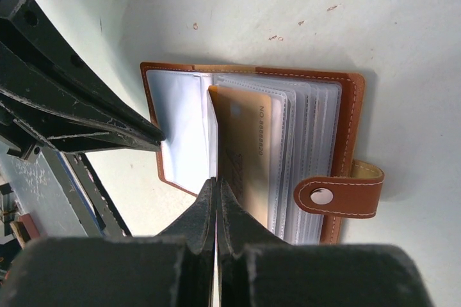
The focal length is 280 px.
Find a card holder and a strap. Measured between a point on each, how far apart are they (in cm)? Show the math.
Card holder: at (349, 183), depth ≈ 11.8 cm
Strap: at (336, 196), depth ≈ 12.1 cm
Difference in the image plane ≈ 0.8 cm
Depth difference = 12.1 − 11.8 = 0.3 cm
Distance = √(difference in the image plane² + depth difference²) = √(0.8² + 0.3²) = 0.9 cm
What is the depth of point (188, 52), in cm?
18.6
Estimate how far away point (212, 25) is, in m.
0.167
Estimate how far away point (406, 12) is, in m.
0.106
